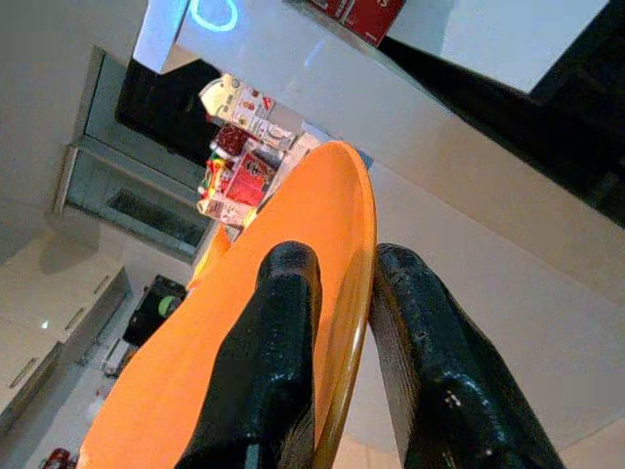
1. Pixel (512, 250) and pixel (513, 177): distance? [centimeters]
approximately 12.5 centimeters
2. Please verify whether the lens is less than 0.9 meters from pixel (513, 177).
yes
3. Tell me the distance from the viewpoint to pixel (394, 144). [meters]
approximately 0.490 meters
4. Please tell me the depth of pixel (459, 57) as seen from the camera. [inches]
approximately 17.7 inches
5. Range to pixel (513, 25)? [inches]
approximately 14.5 inches
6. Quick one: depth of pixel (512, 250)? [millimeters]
approximately 582 millimeters
